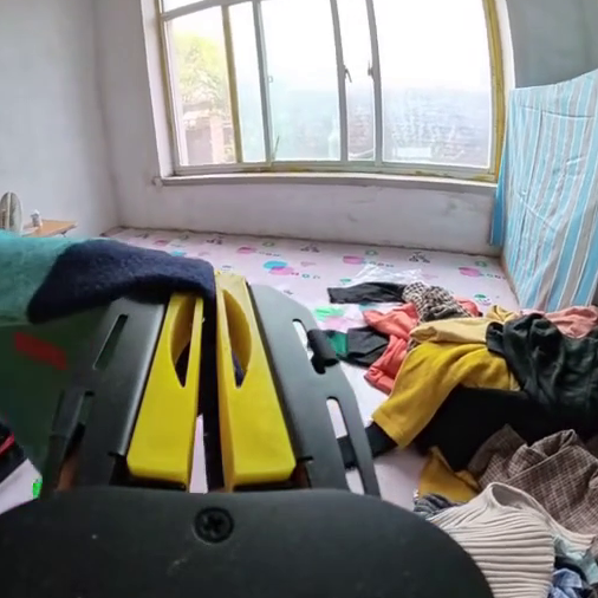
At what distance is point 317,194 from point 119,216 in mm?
1845

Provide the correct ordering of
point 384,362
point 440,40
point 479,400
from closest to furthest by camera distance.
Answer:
point 479,400
point 384,362
point 440,40

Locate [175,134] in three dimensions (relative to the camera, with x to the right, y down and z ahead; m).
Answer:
(-0.975, -1.384, 2.366)

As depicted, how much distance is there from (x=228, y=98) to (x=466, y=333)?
7.625 ft

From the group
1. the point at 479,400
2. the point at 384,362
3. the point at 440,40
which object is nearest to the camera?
the point at 479,400

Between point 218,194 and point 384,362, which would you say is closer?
point 384,362

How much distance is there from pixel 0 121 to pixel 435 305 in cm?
268.1

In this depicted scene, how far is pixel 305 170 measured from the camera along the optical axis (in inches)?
93.42

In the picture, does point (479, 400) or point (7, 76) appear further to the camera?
point (7, 76)

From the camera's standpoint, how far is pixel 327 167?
92.37 inches

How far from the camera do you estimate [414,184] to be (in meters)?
2.096

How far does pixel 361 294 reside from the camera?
1.645 metres

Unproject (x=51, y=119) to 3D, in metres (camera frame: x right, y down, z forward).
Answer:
(-1.772, -1.345, 1.700)

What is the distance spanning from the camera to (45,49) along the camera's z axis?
4.708 ft

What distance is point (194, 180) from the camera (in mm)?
2342

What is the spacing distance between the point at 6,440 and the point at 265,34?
2.787m

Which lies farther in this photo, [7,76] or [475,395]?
[7,76]

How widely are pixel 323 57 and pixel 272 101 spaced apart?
50.9 cm

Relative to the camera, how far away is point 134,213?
262.8 centimetres

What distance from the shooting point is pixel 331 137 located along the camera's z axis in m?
2.274

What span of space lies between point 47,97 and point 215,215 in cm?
165.1

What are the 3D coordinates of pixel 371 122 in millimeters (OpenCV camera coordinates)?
(584, -1226, 2163)

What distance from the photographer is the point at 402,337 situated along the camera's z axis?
1.215 metres
